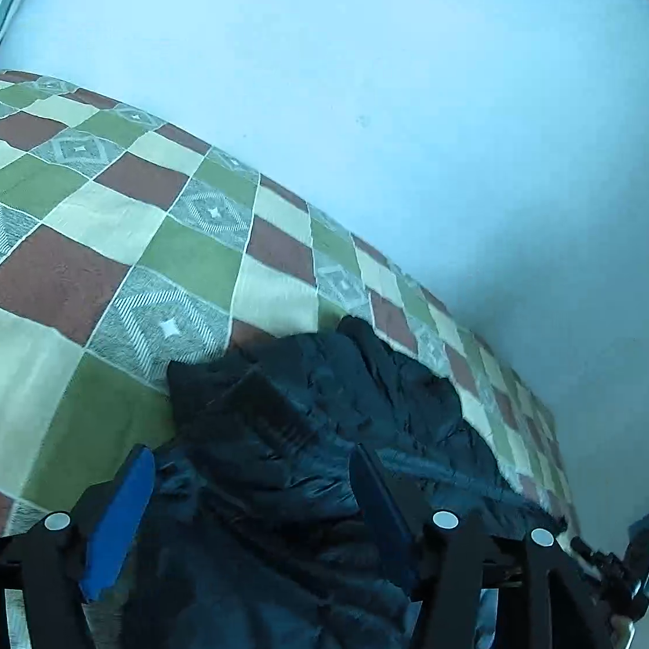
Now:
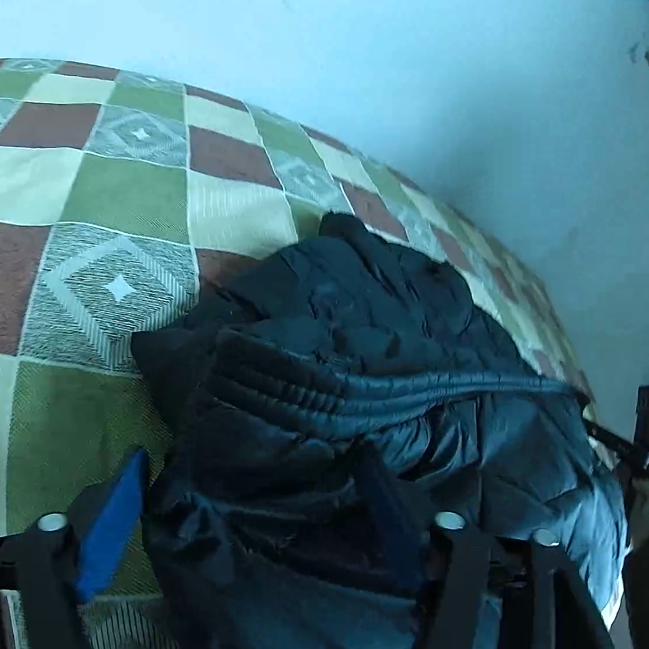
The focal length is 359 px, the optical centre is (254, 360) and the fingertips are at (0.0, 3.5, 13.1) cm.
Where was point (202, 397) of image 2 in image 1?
[215, 408]
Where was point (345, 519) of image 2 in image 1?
[289, 528]
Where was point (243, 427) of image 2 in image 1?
[236, 433]
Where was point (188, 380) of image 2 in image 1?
[202, 402]
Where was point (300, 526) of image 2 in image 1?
[260, 522]
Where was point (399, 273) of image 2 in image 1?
[395, 378]
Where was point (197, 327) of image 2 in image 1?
[218, 372]
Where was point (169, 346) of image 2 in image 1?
[195, 376]
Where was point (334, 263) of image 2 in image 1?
[336, 355]
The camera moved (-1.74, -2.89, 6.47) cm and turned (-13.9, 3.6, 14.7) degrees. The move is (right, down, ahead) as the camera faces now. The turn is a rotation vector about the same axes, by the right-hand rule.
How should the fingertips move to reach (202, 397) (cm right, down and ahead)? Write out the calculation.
Same point in image 1: (215, 408)
Lens distortion: small
Without the rotation = (215, 408) rotated by (13.9, -3.6, -14.7) degrees = (195, 333)
Parallax in y = 333 - 397 = -64 px
Pixels from centre = 333 - 360 = -27 px
Depth = (focal length × move down - pixels from centre × move ahead) / parallax = (359 × (-2.89) - (-27) × 6.47) / (-64) = (-1037.51 - (-174.69)) / (-64) = -862.82 / (-64) = 13.5 cm
Right of the camera = (x - centre x) × depth / focal length = (202 - 254) × 13.5 / 359 = -2.0 cm
Down from the camera = (y - centre y) × depth / focal length = (397 - 360) × 13.5 / 359 = 1.4 cm
From the fingertips = (right, down, depth) - fingertips = (-2.0, 1.4, 13.5) - (0.0, 3.5, 13.1) = (-2.0, -2.1, 0.4) cm
Between the fingers? no
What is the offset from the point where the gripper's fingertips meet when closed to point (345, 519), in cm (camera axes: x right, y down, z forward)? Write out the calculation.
Same point in image 1: (289, 528)
Lens distortion: significant, but it mostly cancels in the depth
Without the rotation = (289, 528) rotated by (13.9, -3.6, -14.7) degrees = (292, 421)
Parallax in y = 421 - 519 = -98 px
Pixels from centre = 421 - 360 = 61 px
Depth = (focal length × move down - pixels from centre × move ahead) / parallax = (359 × (-2.89) - 61 × 6.47) / (-98) = (-1037.51 - 394.67) / (-98) = -1432.18 / (-98) = 14.6 cm
Right of the camera ≈ 4.1 cm
Down from the camera ≈ 7.2 cm
From the fingertips = (right, down, depth) - fingertips = (4.1, 7.2, 14.6) - (0.0, 3.5, 13.1) = (4.1, 3.7, 1.5) cm
Between the fingers? no
